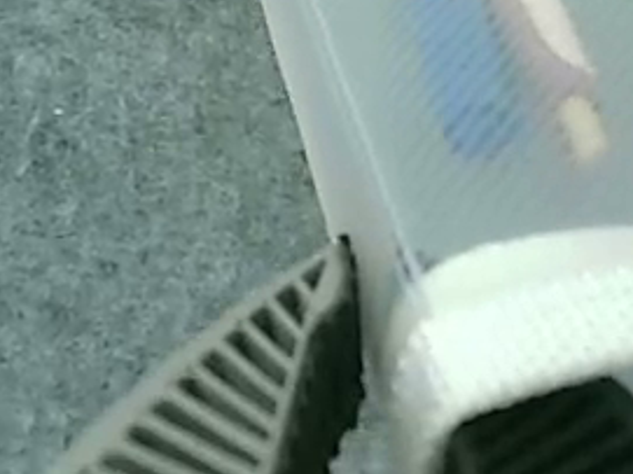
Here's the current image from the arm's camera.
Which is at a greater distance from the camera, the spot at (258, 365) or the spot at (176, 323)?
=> The spot at (176, 323).
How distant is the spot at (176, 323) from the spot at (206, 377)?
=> 12.5 cm.
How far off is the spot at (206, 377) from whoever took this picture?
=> 11.1 cm.
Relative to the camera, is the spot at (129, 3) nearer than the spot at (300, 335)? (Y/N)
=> N.
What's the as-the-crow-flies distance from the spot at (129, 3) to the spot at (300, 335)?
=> 13.8 cm.
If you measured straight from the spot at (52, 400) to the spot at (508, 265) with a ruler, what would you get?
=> 14.6 cm.
